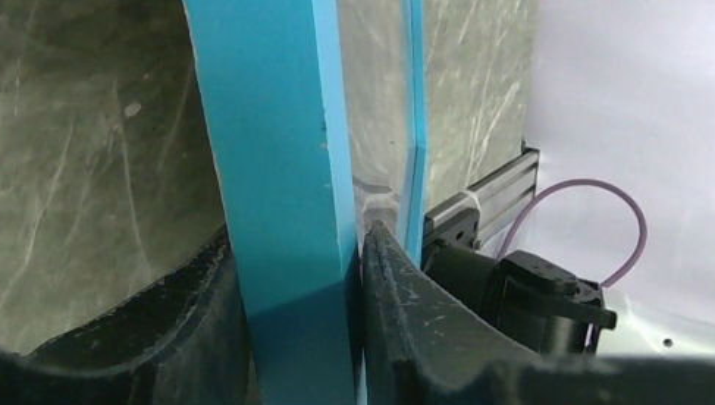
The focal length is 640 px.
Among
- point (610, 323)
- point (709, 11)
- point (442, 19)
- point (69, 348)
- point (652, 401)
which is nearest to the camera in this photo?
point (652, 401)

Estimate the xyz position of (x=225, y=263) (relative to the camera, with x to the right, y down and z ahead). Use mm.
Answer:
(-23, 10, 110)

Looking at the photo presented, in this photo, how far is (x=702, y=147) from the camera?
0.661 m

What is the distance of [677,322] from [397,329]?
0.427 meters

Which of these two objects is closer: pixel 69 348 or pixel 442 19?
pixel 69 348

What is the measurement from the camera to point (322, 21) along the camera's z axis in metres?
0.094

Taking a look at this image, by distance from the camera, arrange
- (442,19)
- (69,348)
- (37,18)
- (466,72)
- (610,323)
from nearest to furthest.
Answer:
(69,348), (37,18), (610,323), (442,19), (466,72)

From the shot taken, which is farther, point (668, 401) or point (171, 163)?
point (171, 163)

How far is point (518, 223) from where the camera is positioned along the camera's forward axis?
76.0cm

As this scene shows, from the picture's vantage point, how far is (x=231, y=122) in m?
0.099

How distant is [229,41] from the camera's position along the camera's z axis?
0.304ft

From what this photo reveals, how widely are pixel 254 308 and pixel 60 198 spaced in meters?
0.164

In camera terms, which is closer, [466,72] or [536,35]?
[466,72]

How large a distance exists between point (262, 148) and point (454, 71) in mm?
442

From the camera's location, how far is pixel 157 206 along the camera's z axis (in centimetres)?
28.9

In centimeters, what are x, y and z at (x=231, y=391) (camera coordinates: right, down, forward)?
(-2.1, 3.0, 10.4)

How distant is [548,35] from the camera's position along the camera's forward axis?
69.1cm

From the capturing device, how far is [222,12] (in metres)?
0.091

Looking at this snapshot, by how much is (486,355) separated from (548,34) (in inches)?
26.68

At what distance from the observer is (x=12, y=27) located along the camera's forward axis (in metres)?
0.213

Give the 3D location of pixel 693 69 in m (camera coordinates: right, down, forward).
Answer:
(0.342, -0.136, 0.643)

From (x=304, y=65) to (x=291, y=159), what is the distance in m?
0.016

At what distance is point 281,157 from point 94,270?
198 millimetres
